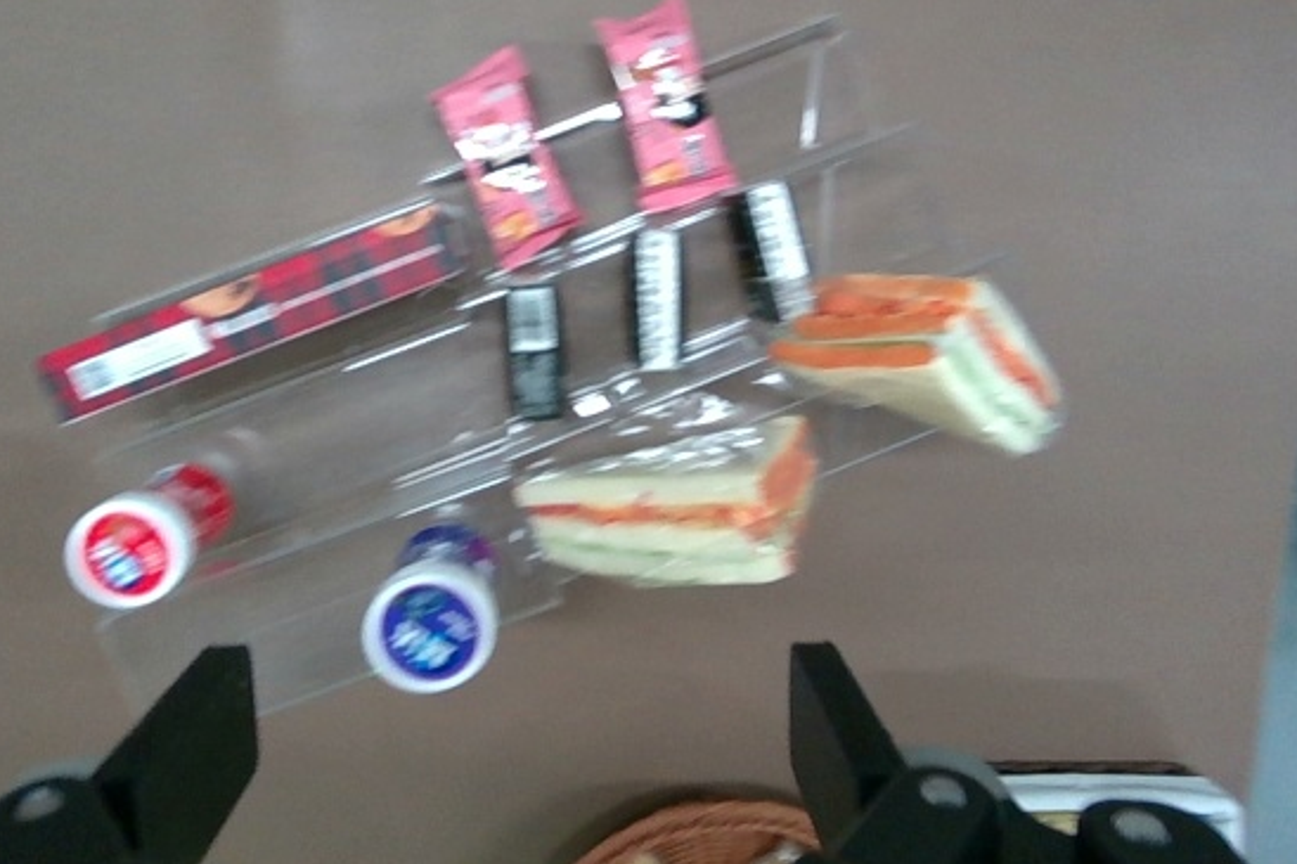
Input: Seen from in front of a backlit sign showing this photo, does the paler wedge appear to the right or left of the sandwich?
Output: left
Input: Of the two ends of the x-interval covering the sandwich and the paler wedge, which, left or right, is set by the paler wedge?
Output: left
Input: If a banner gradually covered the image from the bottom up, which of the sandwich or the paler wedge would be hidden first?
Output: the paler wedge
